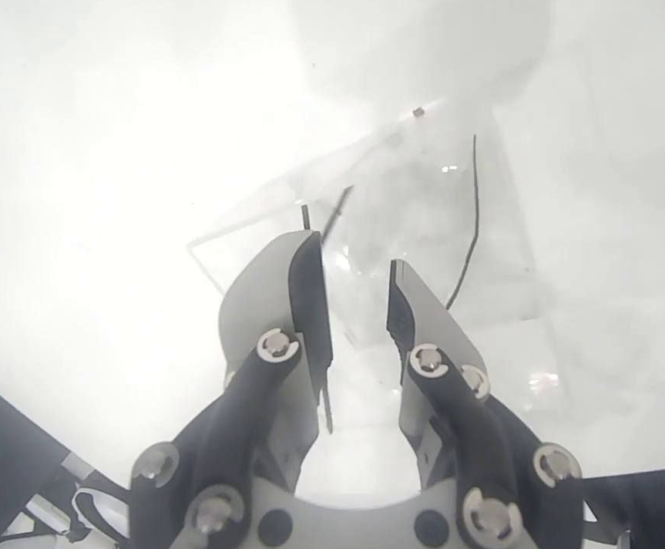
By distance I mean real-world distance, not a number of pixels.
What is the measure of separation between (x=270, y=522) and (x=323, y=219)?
10.5 centimetres

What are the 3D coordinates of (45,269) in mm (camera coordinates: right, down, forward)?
(-171, -3, 224)

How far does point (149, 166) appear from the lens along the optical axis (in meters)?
0.16

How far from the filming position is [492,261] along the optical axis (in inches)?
5.26

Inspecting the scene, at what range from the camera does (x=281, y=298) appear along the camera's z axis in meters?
0.09

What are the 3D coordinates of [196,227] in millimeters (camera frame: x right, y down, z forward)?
(-61, -21, 169)

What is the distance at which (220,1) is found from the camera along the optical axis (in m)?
0.11

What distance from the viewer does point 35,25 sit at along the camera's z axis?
0.14 m

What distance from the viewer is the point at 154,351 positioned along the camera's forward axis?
24.1 centimetres

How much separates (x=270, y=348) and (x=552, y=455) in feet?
0.21

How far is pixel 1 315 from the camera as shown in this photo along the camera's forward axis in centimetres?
27.8

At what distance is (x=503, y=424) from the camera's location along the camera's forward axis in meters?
0.08

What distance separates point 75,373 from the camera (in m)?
0.29

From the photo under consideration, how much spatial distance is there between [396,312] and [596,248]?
7.5 centimetres

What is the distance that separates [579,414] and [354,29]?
0.614 feet

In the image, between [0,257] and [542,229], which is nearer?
[542,229]

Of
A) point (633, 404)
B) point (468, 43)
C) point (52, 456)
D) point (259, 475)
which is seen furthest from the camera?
point (52, 456)

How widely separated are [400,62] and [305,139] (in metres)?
0.04

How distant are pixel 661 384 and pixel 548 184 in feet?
0.35

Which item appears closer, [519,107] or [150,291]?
[519,107]

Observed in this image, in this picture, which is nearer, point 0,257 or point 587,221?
point 587,221

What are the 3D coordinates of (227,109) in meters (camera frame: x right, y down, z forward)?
(-0.037, -0.059, 0.132)

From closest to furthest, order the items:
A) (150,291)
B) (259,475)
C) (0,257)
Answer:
(259,475), (150,291), (0,257)
